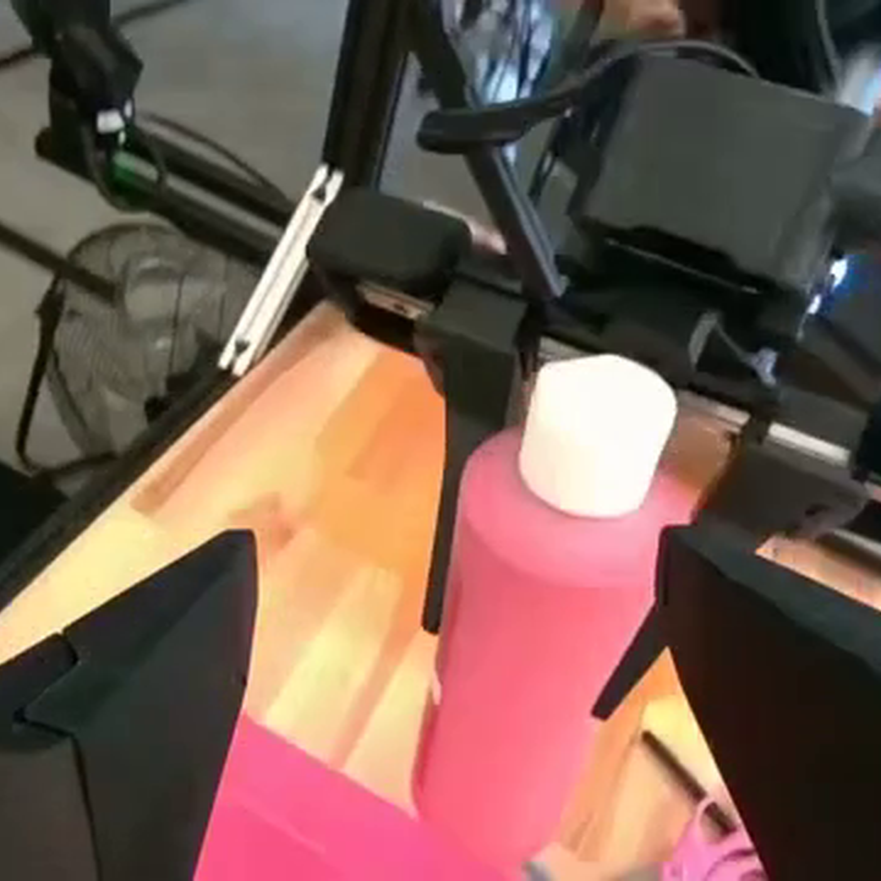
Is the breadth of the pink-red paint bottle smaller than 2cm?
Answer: No
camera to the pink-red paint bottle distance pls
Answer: About 15.5cm
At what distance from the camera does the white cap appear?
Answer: About 15.0cm
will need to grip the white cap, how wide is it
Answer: About 2.6cm
